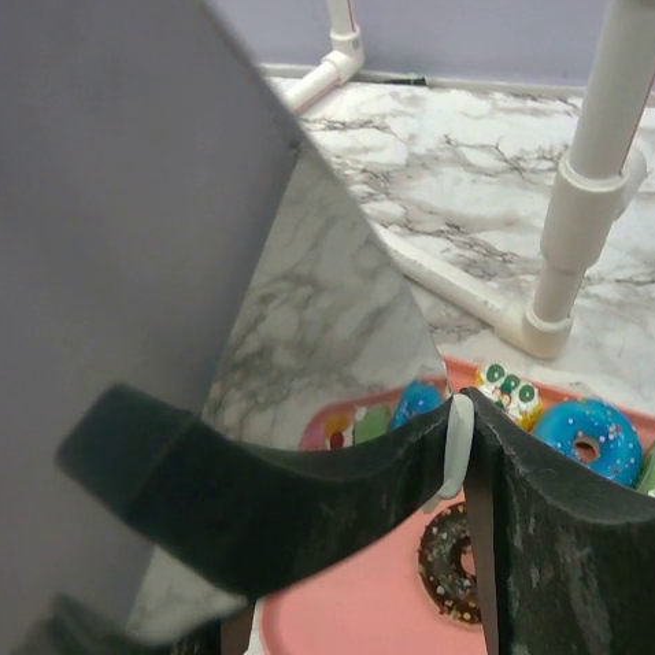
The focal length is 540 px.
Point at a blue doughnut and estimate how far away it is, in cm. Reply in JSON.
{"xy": [589, 421], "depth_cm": 33.3}
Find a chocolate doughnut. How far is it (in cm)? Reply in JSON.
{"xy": [450, 585], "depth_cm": 29.6}
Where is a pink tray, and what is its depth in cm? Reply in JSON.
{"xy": [367, 603], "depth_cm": 31.9}
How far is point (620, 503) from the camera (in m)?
0.07
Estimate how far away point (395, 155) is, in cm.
53.6
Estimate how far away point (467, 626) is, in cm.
30.6
